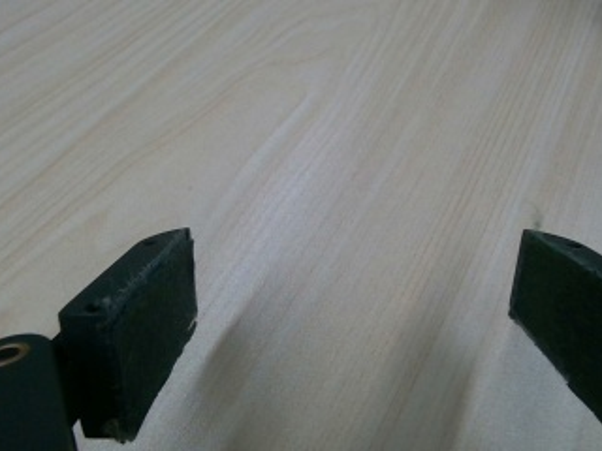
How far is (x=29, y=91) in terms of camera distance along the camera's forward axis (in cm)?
16.8

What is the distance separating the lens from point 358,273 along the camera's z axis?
12.5 cm

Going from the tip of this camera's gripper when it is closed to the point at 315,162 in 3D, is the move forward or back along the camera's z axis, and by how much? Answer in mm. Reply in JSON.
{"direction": "forward", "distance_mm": 34}

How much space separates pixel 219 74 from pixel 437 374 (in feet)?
0.46

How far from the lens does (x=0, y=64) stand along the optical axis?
0.578ft

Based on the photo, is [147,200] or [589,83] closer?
[147,200]

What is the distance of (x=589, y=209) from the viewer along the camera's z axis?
0.14 m

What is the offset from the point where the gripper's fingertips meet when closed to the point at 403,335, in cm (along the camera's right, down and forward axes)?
(1.5, 2.4, 0.3)

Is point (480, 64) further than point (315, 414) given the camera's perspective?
Yes

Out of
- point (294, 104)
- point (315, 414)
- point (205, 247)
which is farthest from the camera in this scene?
point (294, 104)

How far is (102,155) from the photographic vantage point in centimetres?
15.0

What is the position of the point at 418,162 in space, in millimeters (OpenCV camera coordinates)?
(43, -23, 147)

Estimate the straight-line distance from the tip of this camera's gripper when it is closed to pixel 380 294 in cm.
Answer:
1.9

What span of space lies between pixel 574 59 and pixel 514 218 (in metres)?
0.10

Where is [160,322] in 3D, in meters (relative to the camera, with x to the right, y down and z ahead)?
(-0.026, 0.018, 0.078)

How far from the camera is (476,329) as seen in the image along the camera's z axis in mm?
116

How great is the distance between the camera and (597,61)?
0.574 ft

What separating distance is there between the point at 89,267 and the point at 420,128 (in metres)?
0.12

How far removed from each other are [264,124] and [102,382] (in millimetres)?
113

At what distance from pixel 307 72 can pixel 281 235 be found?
0.258 feet

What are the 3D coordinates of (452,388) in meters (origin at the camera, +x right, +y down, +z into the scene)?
(0.041, 0.044, 0.109)

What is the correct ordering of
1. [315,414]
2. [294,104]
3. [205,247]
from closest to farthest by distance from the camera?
[315,414], [205,247], [294,104]

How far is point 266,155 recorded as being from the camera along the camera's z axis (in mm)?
149

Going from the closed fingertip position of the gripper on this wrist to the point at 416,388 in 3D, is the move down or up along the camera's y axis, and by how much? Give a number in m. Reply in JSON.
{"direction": "down", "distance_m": 0.036}

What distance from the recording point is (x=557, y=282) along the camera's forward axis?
3.12 inches

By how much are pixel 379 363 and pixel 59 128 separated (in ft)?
0.47
